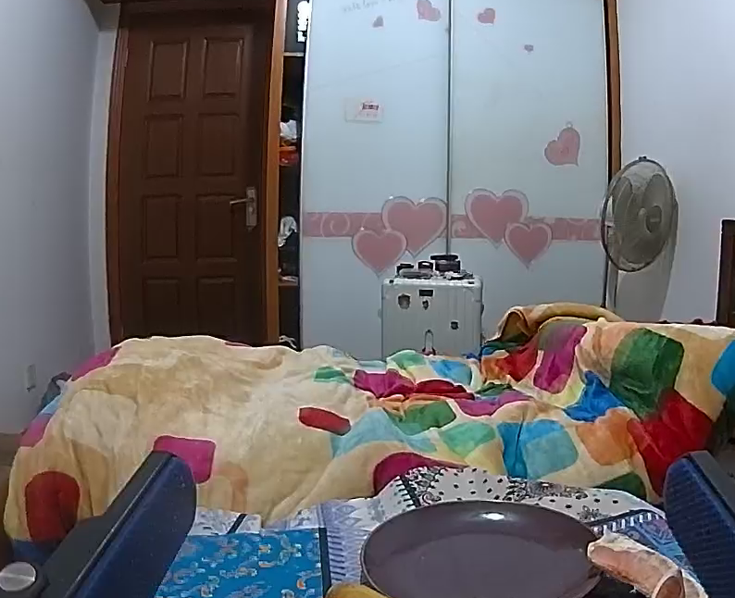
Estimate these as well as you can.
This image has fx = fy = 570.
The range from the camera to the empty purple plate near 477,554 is 0.44 metres.
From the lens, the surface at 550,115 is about 2.34 metres away.
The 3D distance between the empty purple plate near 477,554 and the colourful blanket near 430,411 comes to 0.50 metres.
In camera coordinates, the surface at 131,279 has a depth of 2.80 metres.
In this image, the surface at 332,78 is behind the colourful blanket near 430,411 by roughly 1.30 metres.
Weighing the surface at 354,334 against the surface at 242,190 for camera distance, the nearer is the surface at 354,334.
